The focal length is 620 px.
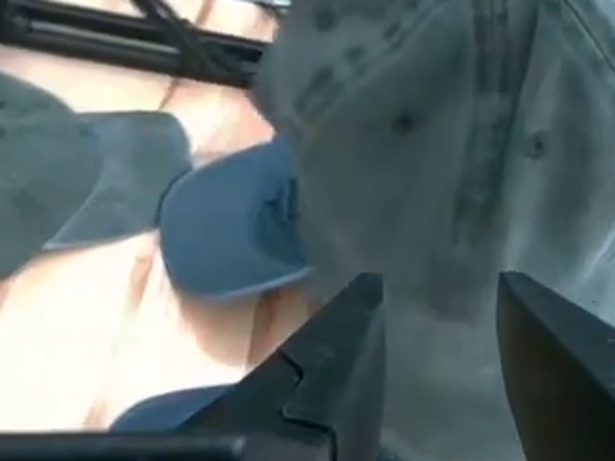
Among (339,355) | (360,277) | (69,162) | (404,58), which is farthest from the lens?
(69,162)

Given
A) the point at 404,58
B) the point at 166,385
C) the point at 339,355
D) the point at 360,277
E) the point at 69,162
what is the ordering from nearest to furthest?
the point at 339,355
the point at 360,277
the point at 404,58
the point at 166,385
the point at 69,162

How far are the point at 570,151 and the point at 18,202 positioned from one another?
418mm

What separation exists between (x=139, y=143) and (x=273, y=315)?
0.647ft

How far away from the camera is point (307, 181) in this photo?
0.223m

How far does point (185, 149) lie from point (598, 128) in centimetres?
45.0

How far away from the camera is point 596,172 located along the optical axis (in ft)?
0.594

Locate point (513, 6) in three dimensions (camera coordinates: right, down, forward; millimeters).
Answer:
(62, -68, 177)

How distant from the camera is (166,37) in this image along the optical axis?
2.175 feet

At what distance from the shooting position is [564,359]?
71 mm

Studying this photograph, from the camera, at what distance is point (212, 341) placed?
0.492 meters

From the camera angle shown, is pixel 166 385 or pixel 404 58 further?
pixel 166 385

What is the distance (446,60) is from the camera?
0.612 feet

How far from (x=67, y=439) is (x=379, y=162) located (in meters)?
0.178

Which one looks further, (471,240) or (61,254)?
(61,254)

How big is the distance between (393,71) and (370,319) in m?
0.124

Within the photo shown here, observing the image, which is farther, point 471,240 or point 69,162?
point 69,162

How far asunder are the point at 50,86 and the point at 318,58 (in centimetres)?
53.3

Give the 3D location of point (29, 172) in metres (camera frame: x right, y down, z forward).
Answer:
(-0.204, -0.044, 0.486)

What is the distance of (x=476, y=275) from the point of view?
0.208m

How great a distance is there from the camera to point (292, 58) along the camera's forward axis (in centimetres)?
20.4

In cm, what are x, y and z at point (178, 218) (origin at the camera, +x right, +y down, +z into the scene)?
(-10.7, -1.2, 54.1)

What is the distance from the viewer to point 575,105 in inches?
6.97
